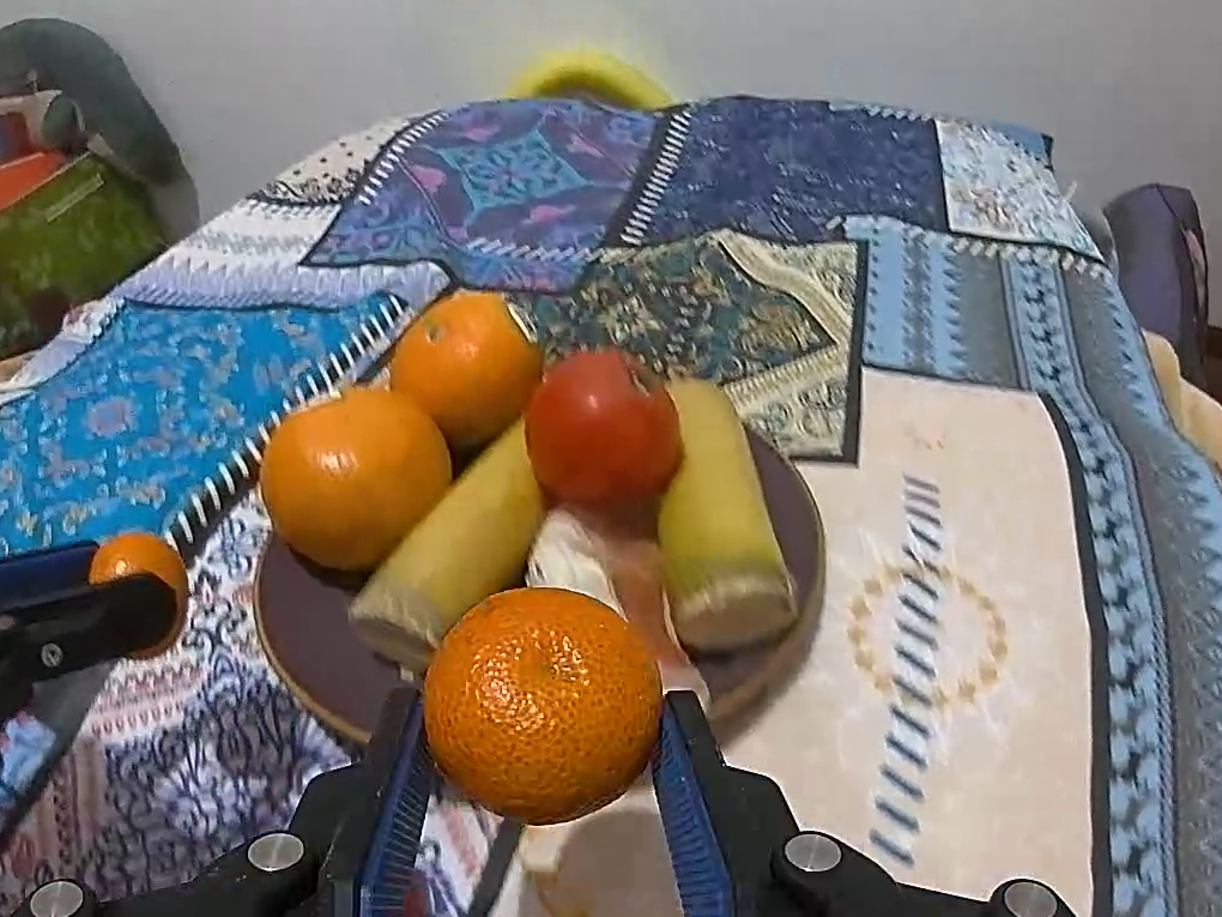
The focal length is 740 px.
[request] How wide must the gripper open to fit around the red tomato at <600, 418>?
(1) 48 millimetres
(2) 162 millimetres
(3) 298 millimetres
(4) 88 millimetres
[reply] 1
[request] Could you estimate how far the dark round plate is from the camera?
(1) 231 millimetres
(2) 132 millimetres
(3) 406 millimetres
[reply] 1
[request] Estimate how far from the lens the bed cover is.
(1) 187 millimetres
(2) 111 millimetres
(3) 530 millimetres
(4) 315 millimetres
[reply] 1
